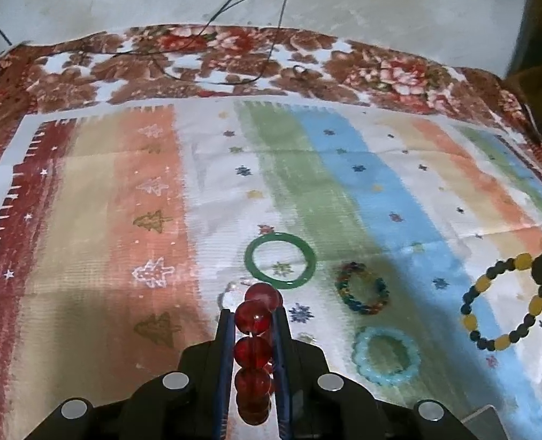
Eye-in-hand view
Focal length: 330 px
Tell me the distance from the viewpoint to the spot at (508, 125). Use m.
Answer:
I'd say 0.961m.
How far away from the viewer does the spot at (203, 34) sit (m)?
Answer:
I'd say 0.857m.
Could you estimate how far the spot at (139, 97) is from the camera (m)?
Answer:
Roughly 0.602m.
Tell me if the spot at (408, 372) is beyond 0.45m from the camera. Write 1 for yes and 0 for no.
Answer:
0
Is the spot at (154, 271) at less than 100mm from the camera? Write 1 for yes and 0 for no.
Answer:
0
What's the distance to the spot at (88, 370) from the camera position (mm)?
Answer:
219mm from the camera.
